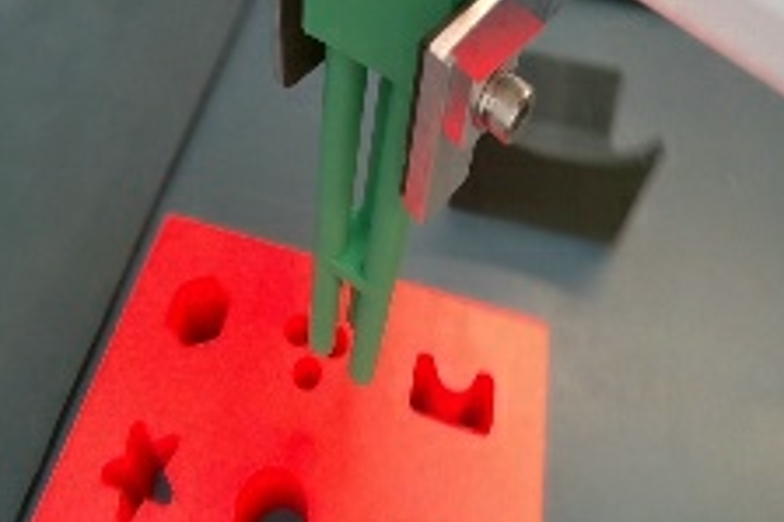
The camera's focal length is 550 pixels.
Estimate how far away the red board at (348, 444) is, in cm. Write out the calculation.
Actual span ≈ 23.6 cm
Endpoints: (68, 444), (544, 444)
Span in the image = 544 - 68 = 476 px
Distance from the camera = focal length × actual span / span in the image = 550 × 23.6 / 476 = 27.3 cm
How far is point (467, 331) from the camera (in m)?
0.300
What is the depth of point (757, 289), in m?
0.369
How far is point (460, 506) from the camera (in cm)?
25.6
